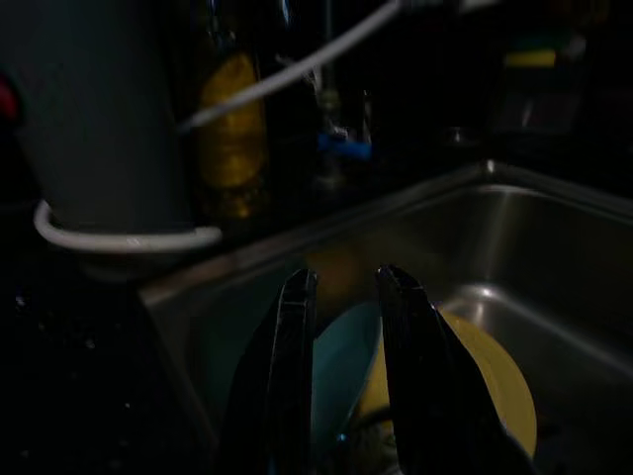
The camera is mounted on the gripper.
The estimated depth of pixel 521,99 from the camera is 656 millimetres.
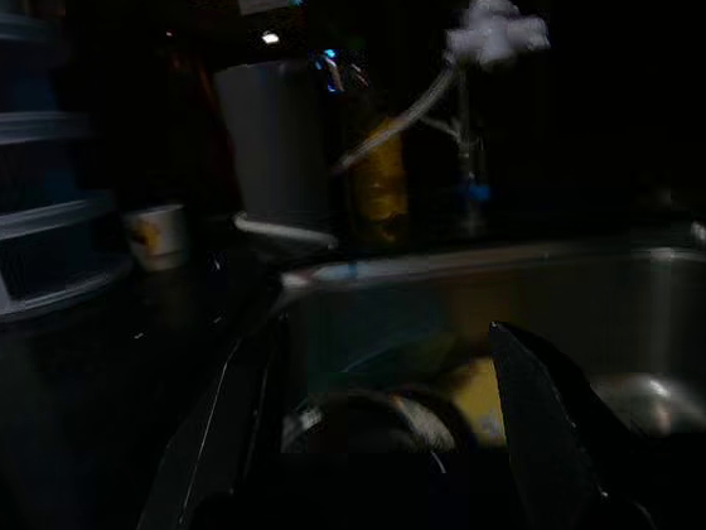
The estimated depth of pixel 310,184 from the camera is 631 millimetres.
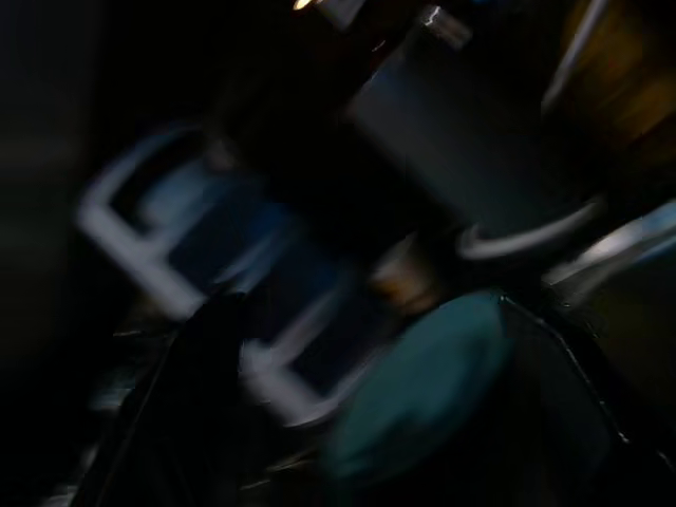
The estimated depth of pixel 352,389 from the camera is 531 millimetres.
